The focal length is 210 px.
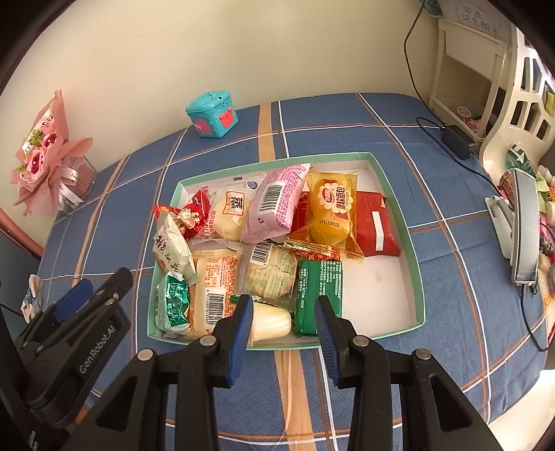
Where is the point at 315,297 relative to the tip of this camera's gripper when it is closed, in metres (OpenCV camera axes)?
(0.029, 0.011, 0.058)

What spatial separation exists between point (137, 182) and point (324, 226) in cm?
41.7

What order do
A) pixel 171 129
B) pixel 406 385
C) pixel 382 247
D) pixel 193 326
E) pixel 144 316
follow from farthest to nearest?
pixel 171 129
pixel 144 316
pixel 382 247
pixel 193 326
pixel 406 385

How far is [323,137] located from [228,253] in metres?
0.25

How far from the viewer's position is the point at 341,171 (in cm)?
28.6

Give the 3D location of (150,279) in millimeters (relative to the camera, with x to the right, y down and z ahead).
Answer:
(-185, 49, 259)

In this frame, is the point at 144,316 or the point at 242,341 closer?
the point at 242,341

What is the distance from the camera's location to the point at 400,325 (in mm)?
183

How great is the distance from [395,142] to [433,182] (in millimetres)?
104

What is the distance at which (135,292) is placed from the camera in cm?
25.3

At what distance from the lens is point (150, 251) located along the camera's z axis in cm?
28.3

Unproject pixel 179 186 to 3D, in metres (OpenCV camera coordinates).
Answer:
(-0.157, -0.089, 0.294)

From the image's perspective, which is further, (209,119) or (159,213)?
(209,119)

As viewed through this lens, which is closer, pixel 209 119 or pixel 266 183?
pixel 266 183

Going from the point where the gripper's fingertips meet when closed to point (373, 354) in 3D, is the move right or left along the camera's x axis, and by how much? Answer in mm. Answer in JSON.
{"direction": "right", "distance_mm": 33}

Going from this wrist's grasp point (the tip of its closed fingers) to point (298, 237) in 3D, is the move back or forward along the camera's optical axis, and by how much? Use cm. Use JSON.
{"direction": "forward", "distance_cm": 7.2}

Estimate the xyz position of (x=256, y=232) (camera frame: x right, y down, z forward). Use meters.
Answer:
(-0.023, -0.011, 0.202)

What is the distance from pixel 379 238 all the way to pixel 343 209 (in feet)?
0.18

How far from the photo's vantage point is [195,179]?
298 mm

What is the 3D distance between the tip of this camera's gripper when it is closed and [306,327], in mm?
66

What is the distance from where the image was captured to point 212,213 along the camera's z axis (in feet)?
0.74

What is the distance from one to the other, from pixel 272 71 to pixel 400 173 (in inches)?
15.17

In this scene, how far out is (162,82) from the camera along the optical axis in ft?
1.18

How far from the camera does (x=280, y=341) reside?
0.655 ft

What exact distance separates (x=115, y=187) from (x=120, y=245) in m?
0.21

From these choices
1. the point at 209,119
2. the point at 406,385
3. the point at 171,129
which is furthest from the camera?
the point at 171,129

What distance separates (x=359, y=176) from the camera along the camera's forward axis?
0.917 feet
